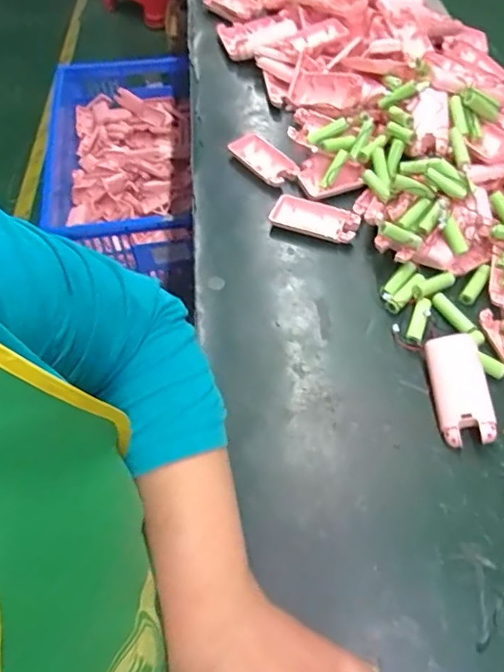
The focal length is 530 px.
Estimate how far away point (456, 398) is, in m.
0.436
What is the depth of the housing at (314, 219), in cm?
58.5
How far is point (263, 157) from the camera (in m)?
0.641
